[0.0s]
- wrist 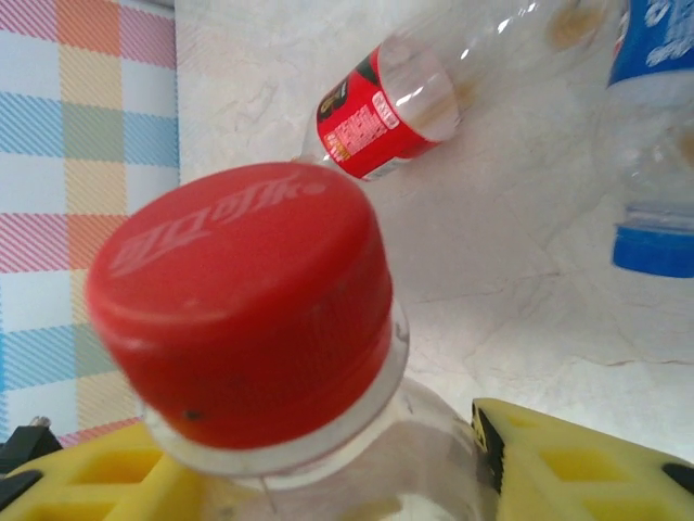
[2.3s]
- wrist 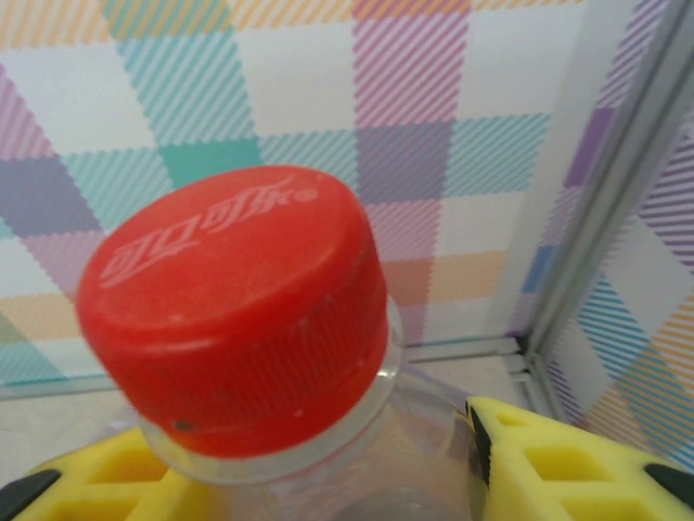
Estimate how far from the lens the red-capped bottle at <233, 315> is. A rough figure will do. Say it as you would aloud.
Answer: Forty-six millimetres.
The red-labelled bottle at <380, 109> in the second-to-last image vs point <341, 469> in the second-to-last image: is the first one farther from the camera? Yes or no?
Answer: Yes.
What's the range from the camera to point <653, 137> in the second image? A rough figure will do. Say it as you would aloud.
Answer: Three hundred sixty-six millimetres.
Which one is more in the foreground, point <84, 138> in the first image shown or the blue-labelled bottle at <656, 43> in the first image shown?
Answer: The blue-labelled bottle at <656, 43> in the first image shown.
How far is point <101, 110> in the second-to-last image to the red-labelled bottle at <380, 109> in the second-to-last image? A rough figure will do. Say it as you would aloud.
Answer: Six hundred twenty-five millimetres.
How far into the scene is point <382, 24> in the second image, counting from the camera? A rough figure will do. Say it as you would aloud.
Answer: Three hundred thirteen millimetres.
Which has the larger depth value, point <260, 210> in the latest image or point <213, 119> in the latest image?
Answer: Point <213, 119> in the latest image.
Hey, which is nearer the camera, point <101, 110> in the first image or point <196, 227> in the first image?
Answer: Point <196, 227> in the first image.
